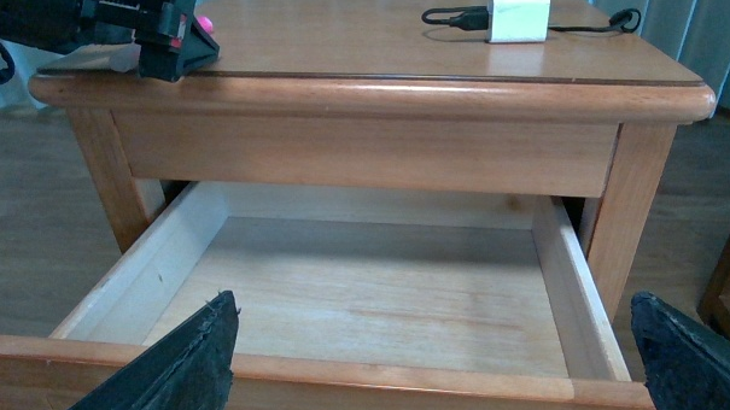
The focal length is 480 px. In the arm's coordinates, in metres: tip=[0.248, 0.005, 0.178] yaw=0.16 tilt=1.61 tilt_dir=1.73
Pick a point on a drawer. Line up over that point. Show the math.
Drawer: pixel (363, 375)
Where the gripper would land: below the picture
Error right in the picture ≈ -0.022 m
Error up in the picture ≈ 0.088 m
Picture right, in the arm's axes = (cos(yaw), sin(yaw)) = (cos(0.16), sin(0.16)) = (0.987, 0.159)
Picture up, in the arm's axes = (-sin(yaw), cos(yaw)) = (-0.159, 0.987)
Move = error right × picture right + error up × picture up = -0.022 × (0.987, 0.159) + 0.088 × (-0.159, 0.987) = (-0.036, 0.083) m
Target = tip + move = (0.248, 0.005) + (-0.036, 0.083) = (0.212, 0.088) m
Length of the move = √((-0.036)² + 0.083²) = 0.090 m
Lined up already (within 0.02 m)? 0.090 ≥ 0.02, so no
